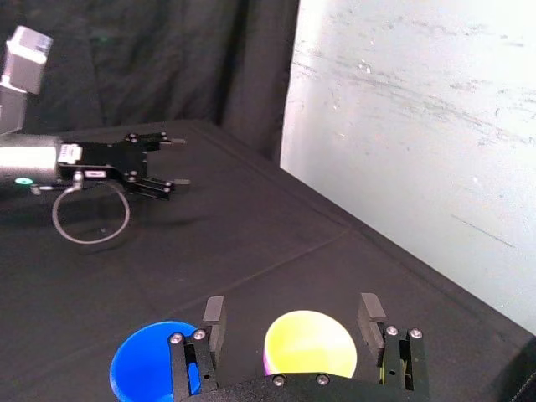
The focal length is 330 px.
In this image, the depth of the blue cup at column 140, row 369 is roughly 24.4 cm.
